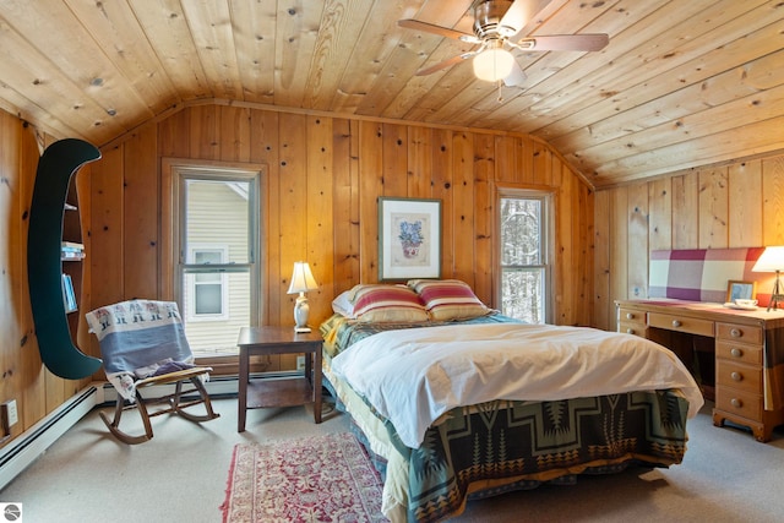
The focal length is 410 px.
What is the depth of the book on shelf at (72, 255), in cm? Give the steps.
Edges: (61, 256), (84, 257)
Real size ≈ 14.5 cm
Size in the image = sqrt((84 - 61)^2 + (257 - 256)^2) = 23 px
Distance from the camera = focal length * real size / size in the image = 410 * 14.5 / 23 = 258.5 cm
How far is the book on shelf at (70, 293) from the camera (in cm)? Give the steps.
Edges: (67, 274), (72, 312)
Real size ≈ 24.6 cm
Size in the image = sqrt((72 - 67)^2 + (312 - 274)^2) = 38 px
Distance from the camera = focal length * real size / size in the image = 410 * 24.6 / 38 = 265.4 cm
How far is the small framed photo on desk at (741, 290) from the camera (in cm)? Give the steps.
Edges: (726, 292), (754, 292)
Real size ≈ 21.3 cm
Size in the image = 754 - 726 = 28 px
Distance from the camera = focal length * real size / size in the image = 410 * 21.3 / 28 = 311.9 cm
